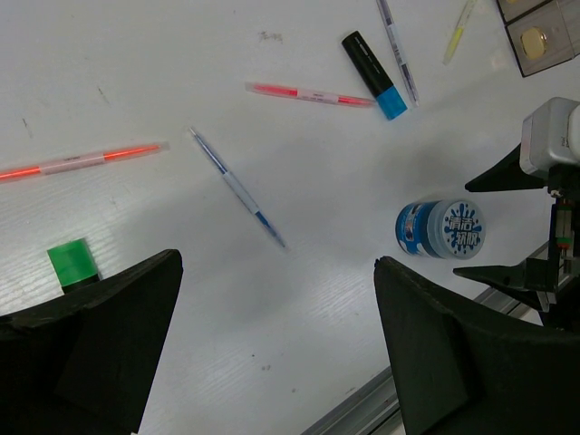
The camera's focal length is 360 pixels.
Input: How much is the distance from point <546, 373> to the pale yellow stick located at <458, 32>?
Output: 525 mm.
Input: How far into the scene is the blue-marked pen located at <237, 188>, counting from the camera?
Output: 345 mm.
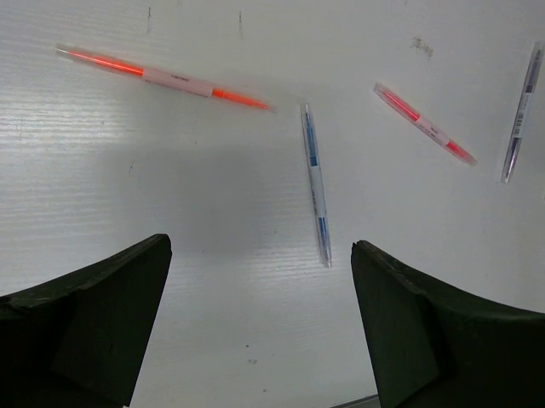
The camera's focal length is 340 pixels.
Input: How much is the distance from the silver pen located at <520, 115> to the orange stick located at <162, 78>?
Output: 382 mm.
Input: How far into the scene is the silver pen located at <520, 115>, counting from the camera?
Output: 371 mm.
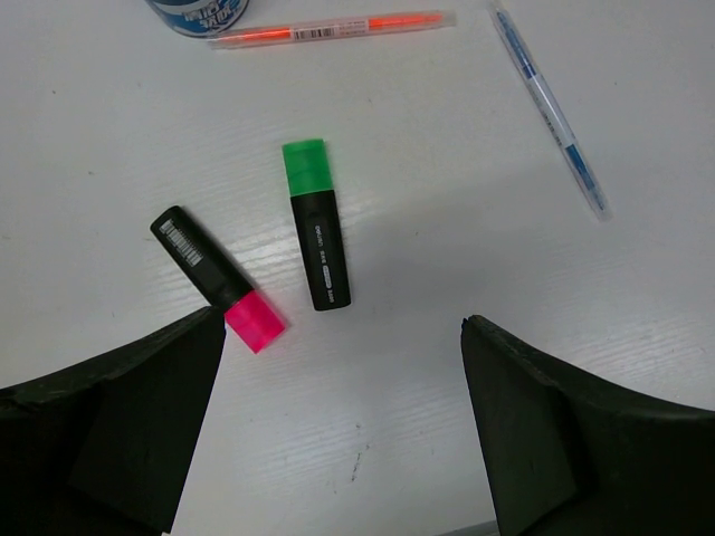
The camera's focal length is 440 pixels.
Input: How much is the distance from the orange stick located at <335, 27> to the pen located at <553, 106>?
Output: 144 mm.
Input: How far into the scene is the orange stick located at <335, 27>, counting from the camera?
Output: 269 mm.
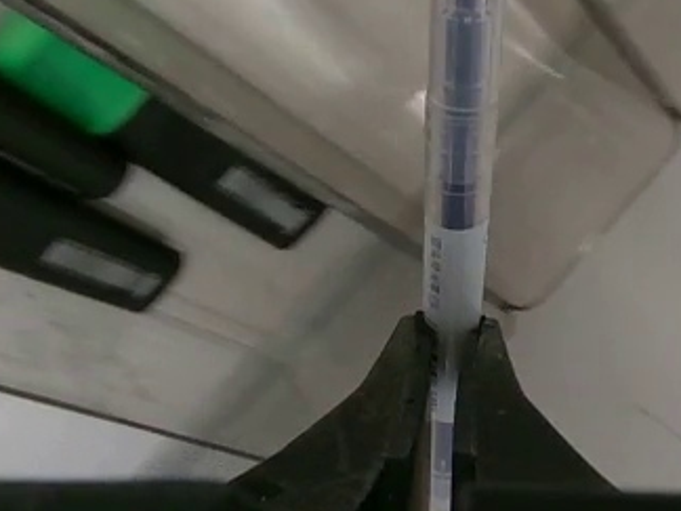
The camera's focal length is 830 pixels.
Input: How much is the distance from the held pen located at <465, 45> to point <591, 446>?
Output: 190 mm.
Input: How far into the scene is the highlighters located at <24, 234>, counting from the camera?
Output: 226 mm.
